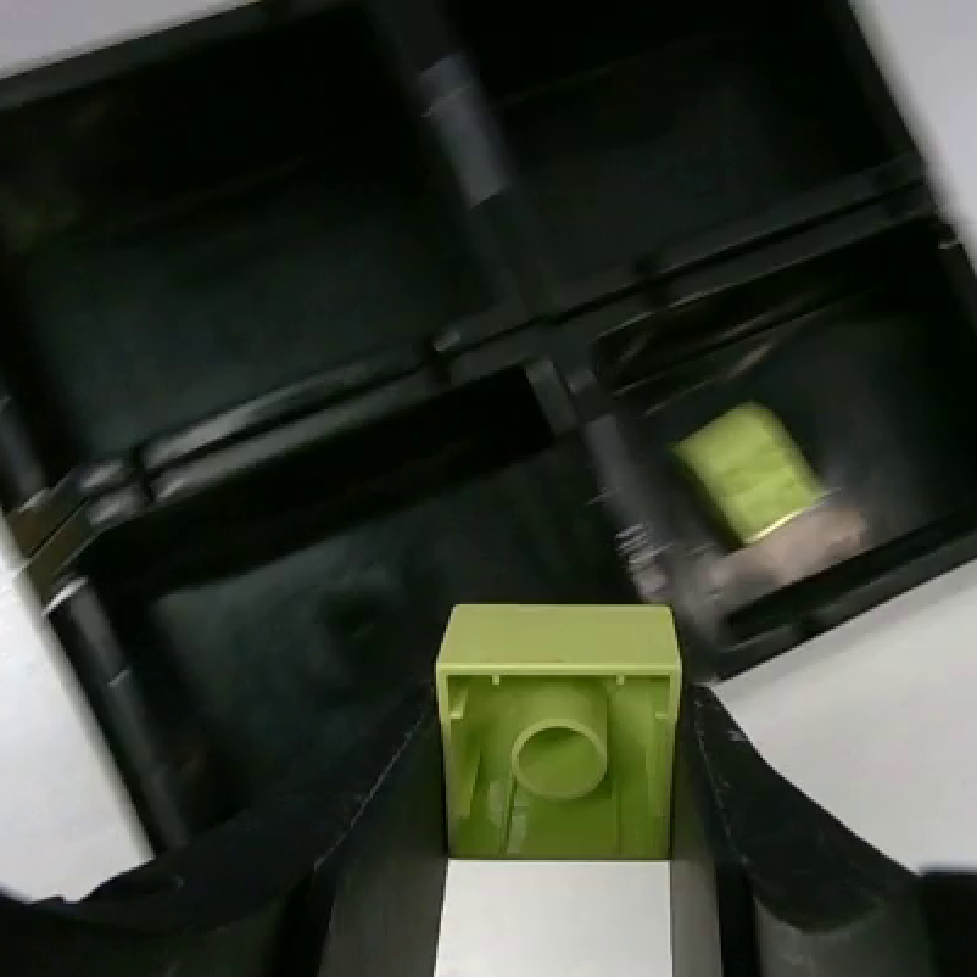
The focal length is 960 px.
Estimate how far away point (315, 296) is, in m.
0.347
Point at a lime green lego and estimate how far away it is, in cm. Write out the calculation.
Location: (556, 695)
Edges: (559, 607), (559, 858)
Apparent size = 858 - 607 = 251 px
Actual size ~ 3.5 cm
Distance from the camera = focal length * actual size / apparent size = 960 * 3.5 / 251 = 13.4 cm
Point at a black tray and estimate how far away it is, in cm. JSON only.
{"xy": [335, 315], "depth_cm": 34.7}
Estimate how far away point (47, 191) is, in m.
0.312
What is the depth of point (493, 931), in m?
0.345
